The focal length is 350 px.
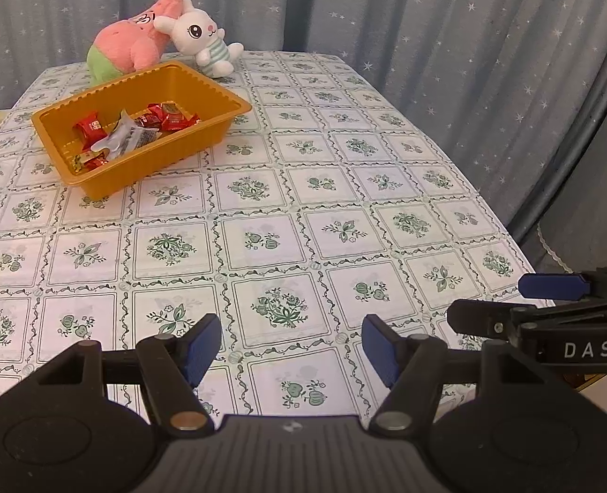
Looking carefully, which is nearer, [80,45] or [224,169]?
[224,169]

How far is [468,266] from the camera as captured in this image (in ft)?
1.36

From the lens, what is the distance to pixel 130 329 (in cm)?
29.0

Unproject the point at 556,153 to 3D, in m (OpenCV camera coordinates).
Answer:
(0.973, -0.343, 1.046)

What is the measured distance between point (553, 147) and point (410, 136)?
2.820 feet

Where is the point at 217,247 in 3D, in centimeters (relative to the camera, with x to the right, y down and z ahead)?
(-9.3, 0.1, 37.2)

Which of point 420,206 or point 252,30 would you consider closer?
point 420,206

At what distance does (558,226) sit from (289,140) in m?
1.14

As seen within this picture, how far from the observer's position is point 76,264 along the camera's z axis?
318mm

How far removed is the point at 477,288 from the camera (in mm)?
394

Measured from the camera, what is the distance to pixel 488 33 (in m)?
0.78

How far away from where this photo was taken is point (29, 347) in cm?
24.8

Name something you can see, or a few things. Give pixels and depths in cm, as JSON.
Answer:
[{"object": "white rabbit plush", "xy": [203, 35], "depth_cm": 56.0}, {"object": "silvery packet", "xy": [125, 138], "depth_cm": 43.0}, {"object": "pink star plush", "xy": [128, 45], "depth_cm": 48.8}, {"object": "orange plastic tray", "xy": [114, 181], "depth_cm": 37.4}]

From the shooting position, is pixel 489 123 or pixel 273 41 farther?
pixel 489 123

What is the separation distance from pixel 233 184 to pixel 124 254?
169mm

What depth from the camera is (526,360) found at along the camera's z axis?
76 millimetres

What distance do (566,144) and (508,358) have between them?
1380 millimetres

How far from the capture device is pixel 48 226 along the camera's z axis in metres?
0.34
